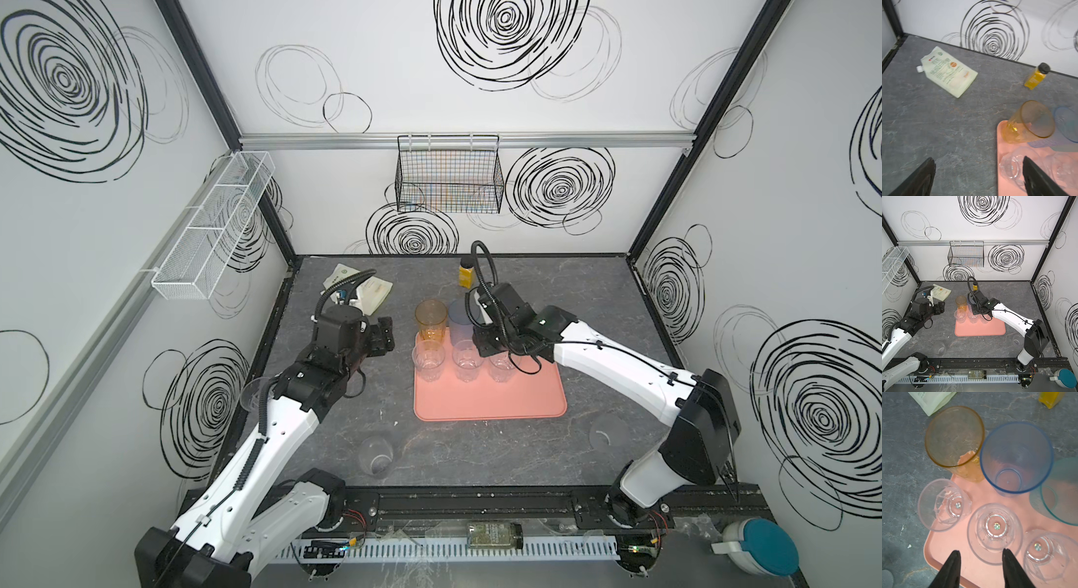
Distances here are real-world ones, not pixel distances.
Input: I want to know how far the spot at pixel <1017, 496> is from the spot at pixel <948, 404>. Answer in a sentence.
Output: The actual distance between the spot at pixel <1017, 496> and the spot at pixel <948, 404> is close to 311mm.
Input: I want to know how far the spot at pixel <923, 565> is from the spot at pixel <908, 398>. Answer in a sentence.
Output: The actual distance between the spot at pixel <923, 565> and the spot at pixel <908, 398> is close to 457mm.
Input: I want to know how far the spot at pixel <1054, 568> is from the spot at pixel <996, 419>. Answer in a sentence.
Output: The actual distance between the spot at pixel <1054, 568> and the spot at pixel <996, 419> is close to 343mm.
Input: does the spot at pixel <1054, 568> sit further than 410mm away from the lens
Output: No
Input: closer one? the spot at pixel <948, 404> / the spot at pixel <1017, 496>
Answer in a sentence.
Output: Between the spot at pixel <948, 404> and the spot at pixel <1017, 496>, the one that comes first in depth is the spot at pixel <1017, 496>.
